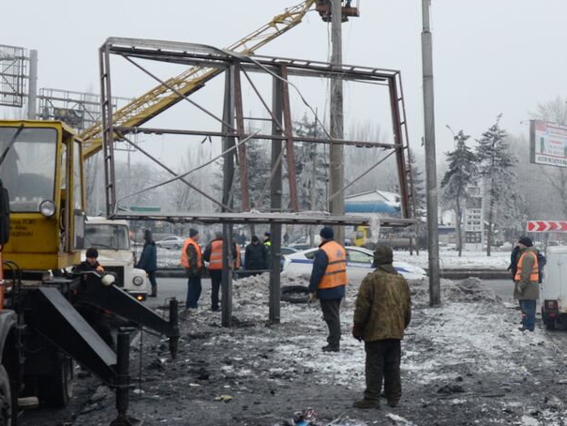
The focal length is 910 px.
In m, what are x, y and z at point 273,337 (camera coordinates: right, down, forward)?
(-0.18, 2.21, 16.23)

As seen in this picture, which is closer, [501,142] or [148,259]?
[148,259]

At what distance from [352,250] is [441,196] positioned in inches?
1622

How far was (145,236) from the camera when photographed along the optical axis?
22829mm

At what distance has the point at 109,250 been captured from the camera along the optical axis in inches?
886

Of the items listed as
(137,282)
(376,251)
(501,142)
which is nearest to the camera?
(376,251)

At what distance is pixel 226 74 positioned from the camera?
1305 centimetres

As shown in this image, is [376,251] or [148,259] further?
[148,259]

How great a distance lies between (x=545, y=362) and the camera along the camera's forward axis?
1325 centimetres

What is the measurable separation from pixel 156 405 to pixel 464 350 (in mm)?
5868

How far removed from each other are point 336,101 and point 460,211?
5058cm

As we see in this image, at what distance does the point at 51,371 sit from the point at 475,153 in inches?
2247

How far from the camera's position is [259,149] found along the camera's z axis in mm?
17445

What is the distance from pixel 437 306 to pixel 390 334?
1224 cm

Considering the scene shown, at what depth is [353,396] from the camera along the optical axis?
10.6 m

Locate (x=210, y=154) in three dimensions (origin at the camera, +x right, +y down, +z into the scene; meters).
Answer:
(-1.06, -0.85, 13.22)

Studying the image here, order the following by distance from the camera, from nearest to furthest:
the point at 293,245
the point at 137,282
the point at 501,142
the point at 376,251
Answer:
the point at 376,251
the point at 137,282
the point at 293,245
the point at 501,142

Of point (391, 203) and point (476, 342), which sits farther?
point (391, 203)

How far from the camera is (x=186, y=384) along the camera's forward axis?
11.8 m

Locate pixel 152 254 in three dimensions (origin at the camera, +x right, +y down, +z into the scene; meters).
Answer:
(-3.40, 1.08, 23.69)

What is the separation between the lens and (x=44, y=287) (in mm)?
9335

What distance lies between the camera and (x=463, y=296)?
25.8m

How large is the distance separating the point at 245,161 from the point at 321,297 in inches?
101
